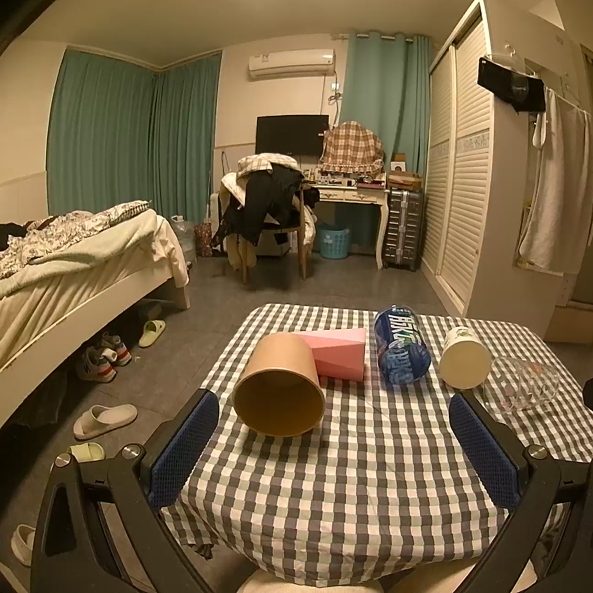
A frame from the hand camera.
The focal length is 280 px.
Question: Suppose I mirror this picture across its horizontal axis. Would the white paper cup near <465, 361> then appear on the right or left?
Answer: right

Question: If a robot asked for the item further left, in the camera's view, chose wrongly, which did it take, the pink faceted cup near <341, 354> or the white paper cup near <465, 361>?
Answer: the white paper cup

